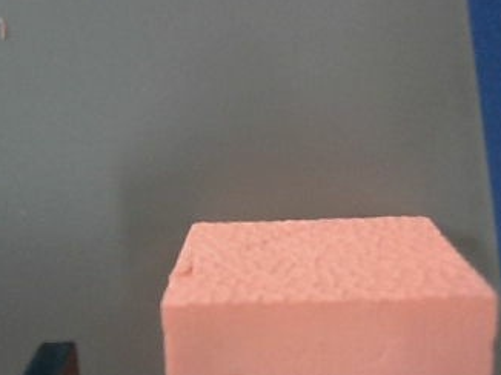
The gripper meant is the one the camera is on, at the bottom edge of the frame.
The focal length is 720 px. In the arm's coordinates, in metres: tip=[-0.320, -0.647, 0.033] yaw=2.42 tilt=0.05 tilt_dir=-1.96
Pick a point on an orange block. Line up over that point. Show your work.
Orange block: at (329, 341)
Spot straight below the gripper: (293, 361)
Offset right in the image ~ 0.006 m
Offset up in the image ~ 0.016 m
Image right, in the arm's axes = (cos(yaw), sin(yaw)) = (cos(2.42), sin(2.42)) = (-0.751, 0.661)
Image up, in the arm's axes = (-sin(yaw), cos(yaw)) = (-0.661, -0.751)
Move = offset right * image right + offset up * image up = 0.006 * (-0.751, 0.661) + 0.016 * (-0.661, -0.751) = (-0.015, -0.008) m
New position = tip + move = (-0.320, -0.647) + (-0.015, -0.008) = (-0.335, -0.655) m
Length of the move = sqrt((-0.015)**2 + (-0.008)**2) = 0.017 m
Already lined up (within 0.02 m)? 0.017 < 0.02, so yes
